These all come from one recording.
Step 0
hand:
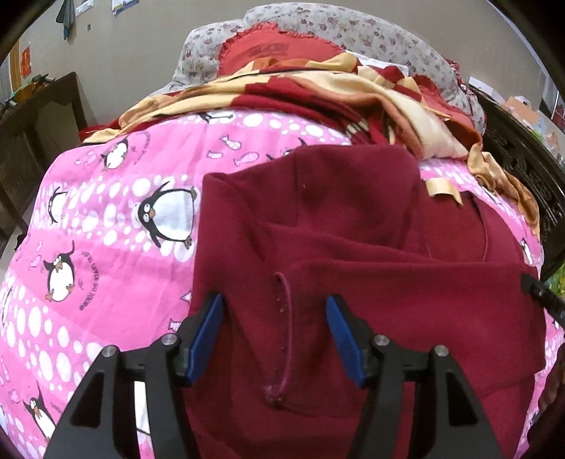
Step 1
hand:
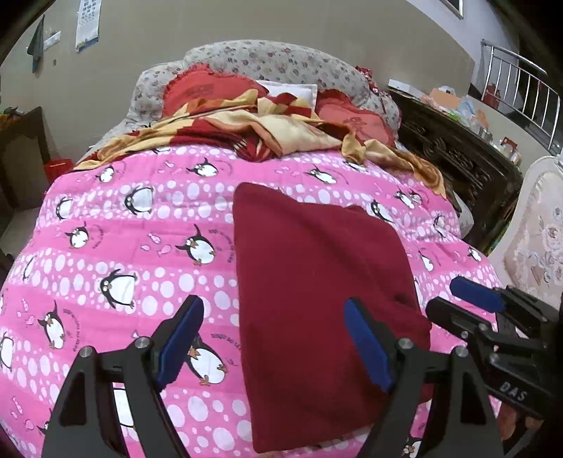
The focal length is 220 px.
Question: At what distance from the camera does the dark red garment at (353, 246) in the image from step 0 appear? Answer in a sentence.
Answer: Seen from the camera, the dark red garment at (353, 246) in the image from step 0 lies at a depth of 4.5 inches.

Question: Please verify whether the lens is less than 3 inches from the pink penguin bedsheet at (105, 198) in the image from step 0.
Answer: No.

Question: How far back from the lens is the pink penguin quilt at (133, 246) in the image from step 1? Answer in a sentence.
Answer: The camera depth at the pink penguin quilt at (133, 246) in the image from step 1 is 9.4 inches.

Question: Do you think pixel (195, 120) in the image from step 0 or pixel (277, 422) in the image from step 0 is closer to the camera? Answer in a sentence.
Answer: Between pixel (277, 422) in the image from step 0 and pixel (195, 120) in the image from step 0, the nearer to the camera turns out to be pixel (277, 422) in the image from step 0.

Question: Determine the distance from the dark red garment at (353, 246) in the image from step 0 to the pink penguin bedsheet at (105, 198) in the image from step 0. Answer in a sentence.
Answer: The distance of the dark red garment at (353, 246) in the image from step 0 from the pink penguin bedsheet at (105, 198) in the image from step 0 is about 7.9 inches.

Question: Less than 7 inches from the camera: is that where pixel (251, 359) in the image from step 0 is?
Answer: Yes.

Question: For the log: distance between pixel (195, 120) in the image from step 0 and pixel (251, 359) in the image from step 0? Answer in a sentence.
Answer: Pixel (195, 120) in the image from step 0 and pixel (251, 359) in the image from step 0 are 8.2 inches apart.

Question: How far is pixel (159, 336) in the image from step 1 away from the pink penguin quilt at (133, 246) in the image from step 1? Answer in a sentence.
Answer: A string stretched from pixel (159, 336) in the image from step 1 to the pink penguin quilt at (133, 246) in the image from step 1 would measure 8.5 inches.

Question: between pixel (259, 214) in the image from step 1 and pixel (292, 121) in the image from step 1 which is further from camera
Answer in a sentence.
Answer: Of the two, pixel (259, 214) in the image from step 1 and pixel (292, 121) in the image from step 1, the farther is pixel (292, 121) in the image from step 1.

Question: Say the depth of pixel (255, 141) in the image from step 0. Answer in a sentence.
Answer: The camera sees pixel (255, 141) in the image from step 0 at a depth of 6.7 inches.

